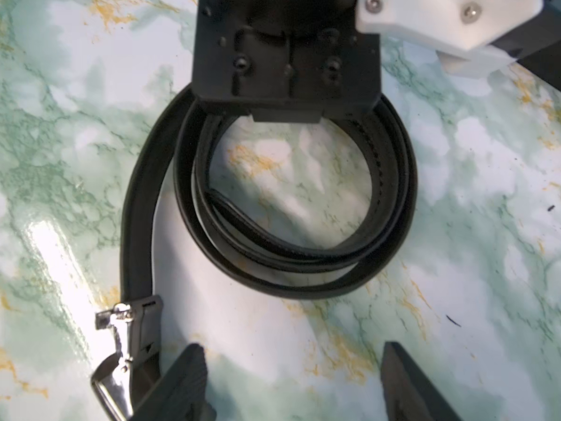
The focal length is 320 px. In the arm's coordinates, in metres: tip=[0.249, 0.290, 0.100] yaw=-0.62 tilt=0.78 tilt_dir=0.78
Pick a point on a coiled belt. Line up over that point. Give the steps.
Coiled belt: at (284, 269)
Where the gripper would land: (260, 326)
Gap right in the picture ≈ 0.010 m
Gap up in the picture ≈ 0.028 m
Picture right, in the arm's axes = (cos(yaw), sin(yaw)) = (cos(-0.62), sin(-0.62)) = (0.814, -0.581)
Picture up, in the arm's axes = (-sin(yaw), cos(yaw)) = (0.581, 0.814)
Move = gap right * picture right + gap up * picture up = 0.010 * (0.814, -0.581) + 0.028 * (0.581, 0.814) = (0.024, 0.017) m
New position = tip + move = (0.249, 0.290) + (0.024, 0.017) = (0.273, 0.307) m
Length of the move = sqrt(0.024^2 + 0.017^2) = 0.029 m
Lined up before the move (within 0.02 m)? 0.029 >= 0.02, so no
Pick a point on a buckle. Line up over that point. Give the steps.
Buckle: at (120, 363)
Where the gripper would land: (260, 326)
Gap right in the picture ≈ -0.068 m
Gap up in the picture ≈ -0.013 m
Picture right, in the arm's axes = (cos(yaw), sin(yaw)) = (cos(-0.62), sin(-0.62)) = (0.814, -0.581)
Picture up, in the arm's axes = (-sin(yaw), cos(yaw)) = (0.581, 0.814)
Move = gap right * picture right + gap up * picture up = -0.068 * (0.814, -0.581) + (-0.013) * (0.581, 0.814) = (-0.063, 0.029) m
New position = tip + move = (0.249, 0.290) + (-0.063, 0.029) = (0.186, 0.319) m
Length of the move = sqrt((-0.063)^2 + 0.029^2) = 0.069 m
Lined up before the move (within 0.02 m)? 0.069 >= 0.02, so no
